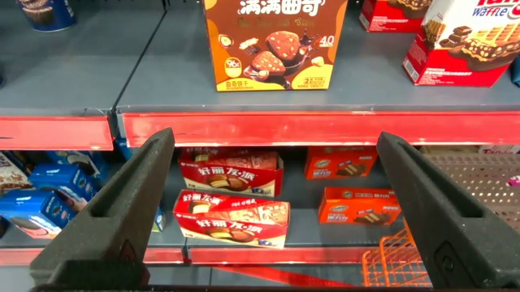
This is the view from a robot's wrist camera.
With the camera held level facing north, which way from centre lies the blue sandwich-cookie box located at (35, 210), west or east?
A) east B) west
B
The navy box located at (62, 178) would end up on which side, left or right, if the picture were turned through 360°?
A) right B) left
B
